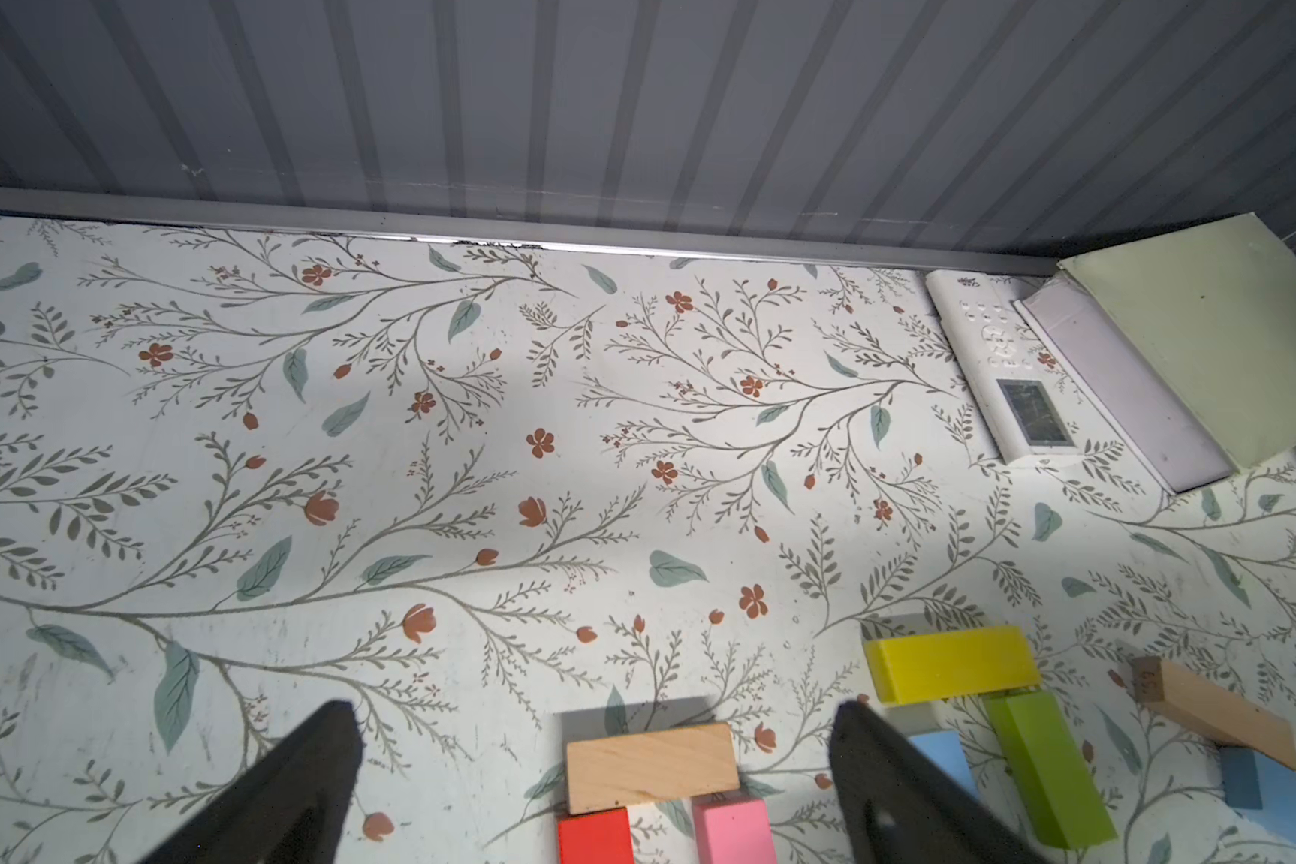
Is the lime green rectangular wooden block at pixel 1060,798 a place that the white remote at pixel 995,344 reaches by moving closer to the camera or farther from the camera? Closer.
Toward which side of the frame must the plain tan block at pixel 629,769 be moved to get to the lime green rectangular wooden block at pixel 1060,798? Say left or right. Right.
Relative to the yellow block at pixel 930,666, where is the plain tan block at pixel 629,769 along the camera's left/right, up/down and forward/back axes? 0.158 m left, then 0.022 m down, then 0.044 m back.
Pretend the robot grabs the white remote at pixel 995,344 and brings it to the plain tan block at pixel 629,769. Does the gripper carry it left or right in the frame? Left.
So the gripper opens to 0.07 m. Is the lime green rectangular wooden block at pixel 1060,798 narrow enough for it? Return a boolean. True
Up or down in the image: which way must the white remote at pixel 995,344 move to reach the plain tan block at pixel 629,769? Down.
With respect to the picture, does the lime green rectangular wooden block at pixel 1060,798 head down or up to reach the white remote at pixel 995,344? Up.
